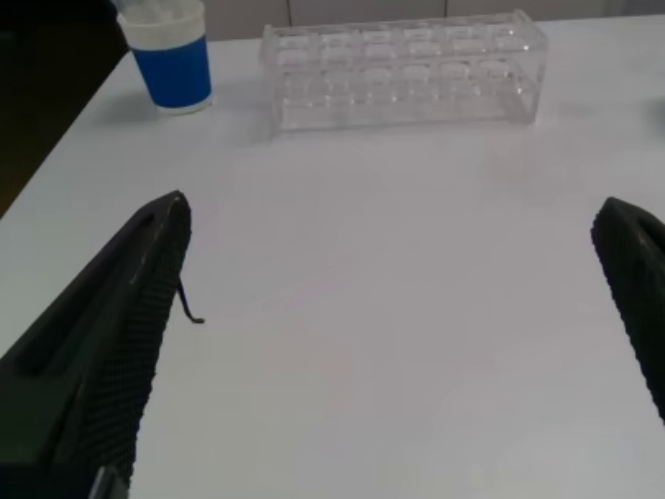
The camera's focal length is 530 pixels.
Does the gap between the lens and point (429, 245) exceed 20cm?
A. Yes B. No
A
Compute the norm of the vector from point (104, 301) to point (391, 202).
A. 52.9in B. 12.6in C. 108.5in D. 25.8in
B
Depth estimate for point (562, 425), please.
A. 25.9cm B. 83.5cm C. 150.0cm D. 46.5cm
A
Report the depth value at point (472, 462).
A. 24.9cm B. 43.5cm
A
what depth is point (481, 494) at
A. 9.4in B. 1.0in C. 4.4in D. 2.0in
A
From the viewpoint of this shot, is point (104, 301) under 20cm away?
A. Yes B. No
A
